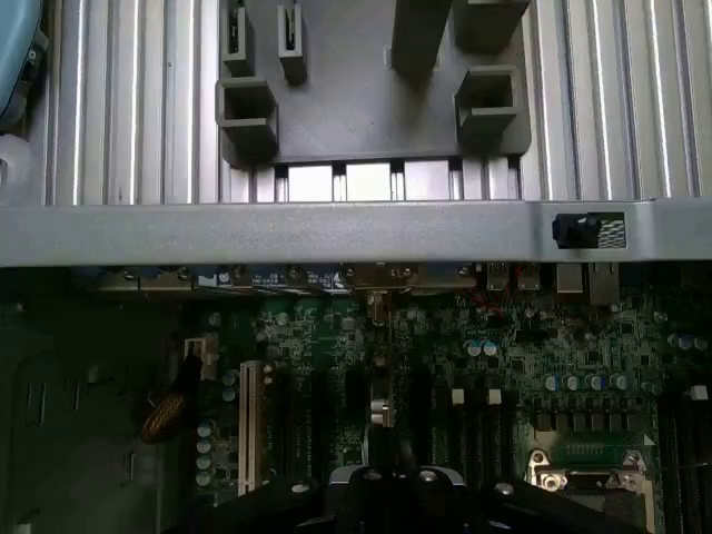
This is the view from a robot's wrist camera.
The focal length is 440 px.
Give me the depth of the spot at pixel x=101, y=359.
Around 7.2 inches
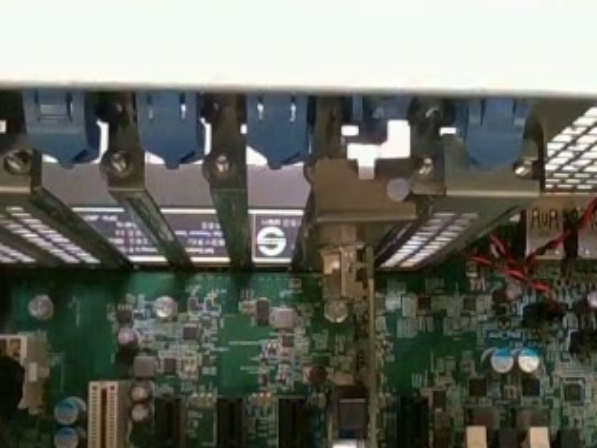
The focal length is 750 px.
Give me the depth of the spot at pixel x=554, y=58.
Around 4.5 inches
